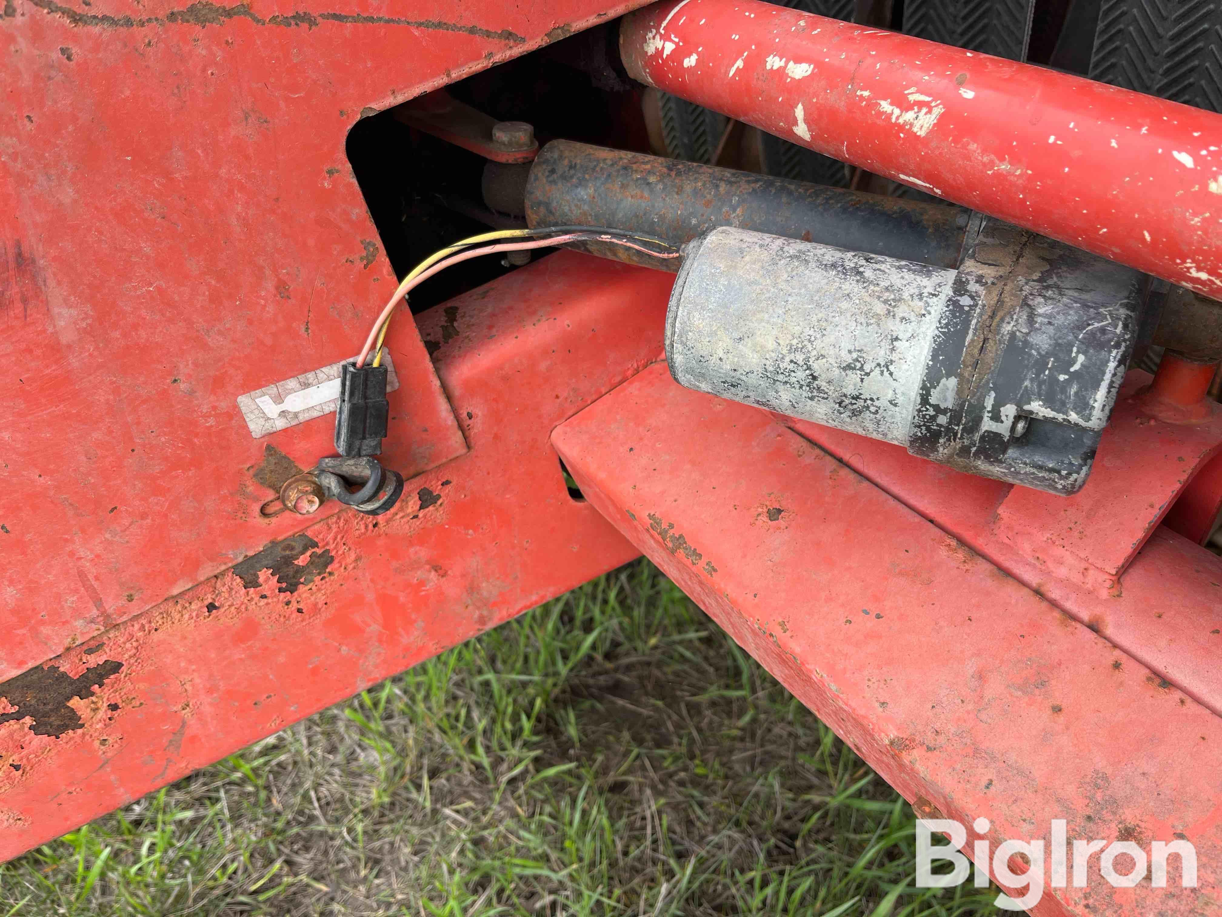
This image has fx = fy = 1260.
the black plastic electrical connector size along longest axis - 36 mm
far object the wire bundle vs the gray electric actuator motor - The wire bundle
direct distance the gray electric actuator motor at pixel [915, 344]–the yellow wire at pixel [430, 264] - 197 mm
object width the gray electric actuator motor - 83 mm
